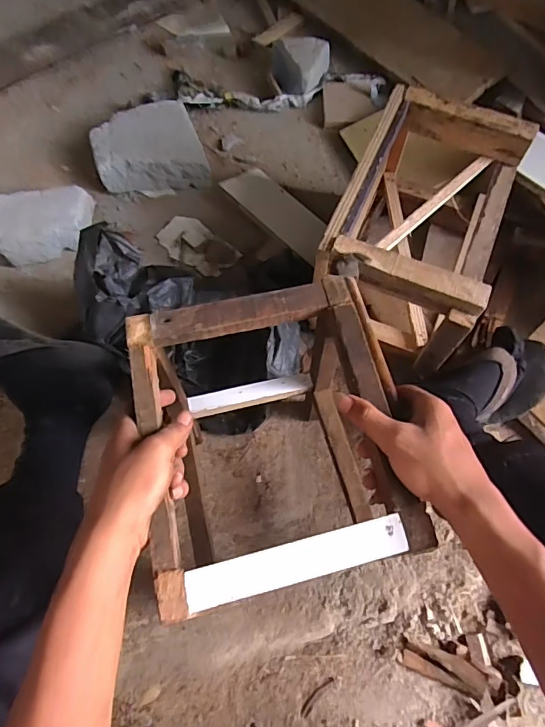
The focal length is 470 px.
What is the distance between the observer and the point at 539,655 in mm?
315

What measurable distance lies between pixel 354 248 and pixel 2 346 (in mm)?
522

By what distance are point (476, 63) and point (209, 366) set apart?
36.59 inches

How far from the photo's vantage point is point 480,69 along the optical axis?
1057 mm

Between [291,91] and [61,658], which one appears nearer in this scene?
[61,658]

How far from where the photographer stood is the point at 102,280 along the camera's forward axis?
2.268ft

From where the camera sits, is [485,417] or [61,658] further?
[485,417]

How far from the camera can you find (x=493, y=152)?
0.70m

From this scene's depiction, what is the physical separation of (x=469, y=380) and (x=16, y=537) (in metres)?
0.59

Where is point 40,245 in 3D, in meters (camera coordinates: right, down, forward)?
(-0.399, -0.202, 0.814)

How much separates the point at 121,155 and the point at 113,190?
6.8cm

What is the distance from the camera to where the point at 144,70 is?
3.702 ft

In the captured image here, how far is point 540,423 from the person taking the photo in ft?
2.41

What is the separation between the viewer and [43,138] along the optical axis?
1.02 m

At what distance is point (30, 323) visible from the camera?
826 millimetres

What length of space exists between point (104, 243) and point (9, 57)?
744mm

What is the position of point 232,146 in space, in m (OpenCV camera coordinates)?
(-0.084, -0.458, 0.999)

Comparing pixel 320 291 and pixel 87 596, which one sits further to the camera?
pixel 320 291

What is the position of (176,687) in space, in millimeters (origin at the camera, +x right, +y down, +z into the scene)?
(-127, 429, 627)

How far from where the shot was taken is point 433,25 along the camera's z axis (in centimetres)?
110.6

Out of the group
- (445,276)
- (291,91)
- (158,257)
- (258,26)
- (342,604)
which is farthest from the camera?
(258,26)

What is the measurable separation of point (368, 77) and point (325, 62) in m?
0.10

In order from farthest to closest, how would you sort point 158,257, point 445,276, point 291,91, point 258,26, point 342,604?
point 258,26 → point 291,91 → point 158,257 → point 342,604 → point 445,276
